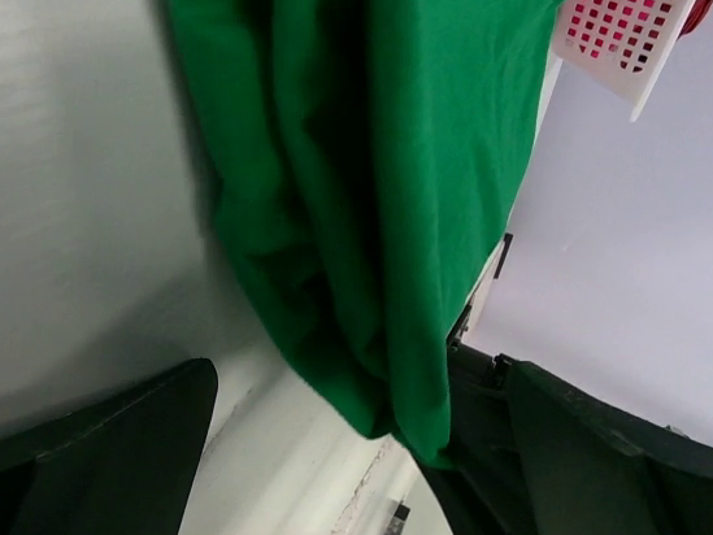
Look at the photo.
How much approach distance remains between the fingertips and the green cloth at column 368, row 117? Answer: 28 mm
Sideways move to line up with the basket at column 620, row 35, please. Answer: Right 215 mm
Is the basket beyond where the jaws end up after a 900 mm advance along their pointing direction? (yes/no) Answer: No
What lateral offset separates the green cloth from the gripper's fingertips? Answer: Right 3 mm
